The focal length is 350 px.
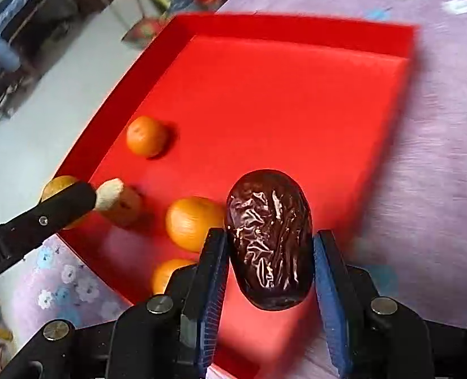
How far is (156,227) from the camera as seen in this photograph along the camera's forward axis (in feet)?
0.81

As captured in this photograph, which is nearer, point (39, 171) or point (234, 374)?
point (234, 374)

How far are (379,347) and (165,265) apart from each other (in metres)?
0.14

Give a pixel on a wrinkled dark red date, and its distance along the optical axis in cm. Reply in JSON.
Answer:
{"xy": [269, 237], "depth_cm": 11.7}

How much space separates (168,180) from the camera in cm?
26.2

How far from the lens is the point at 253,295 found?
116 mm

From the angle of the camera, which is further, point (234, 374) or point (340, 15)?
point (340, 15)

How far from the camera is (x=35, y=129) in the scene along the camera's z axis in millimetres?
2405

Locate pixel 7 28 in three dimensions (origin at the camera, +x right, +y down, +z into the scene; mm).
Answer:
(-2267, -1468, 2595)

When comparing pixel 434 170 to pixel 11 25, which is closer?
pixel 434 170

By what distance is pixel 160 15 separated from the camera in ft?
6.82

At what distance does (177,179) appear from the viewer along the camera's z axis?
25.8 cm

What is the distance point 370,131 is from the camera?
0.21 meters

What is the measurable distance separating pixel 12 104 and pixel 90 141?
363.1cm

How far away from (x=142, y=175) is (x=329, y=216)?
0.511 feet

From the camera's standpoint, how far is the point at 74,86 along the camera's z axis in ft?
7.93

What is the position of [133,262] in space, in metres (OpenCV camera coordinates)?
(-0.072, 0.054, 0.242)

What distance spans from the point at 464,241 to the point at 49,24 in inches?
168.95
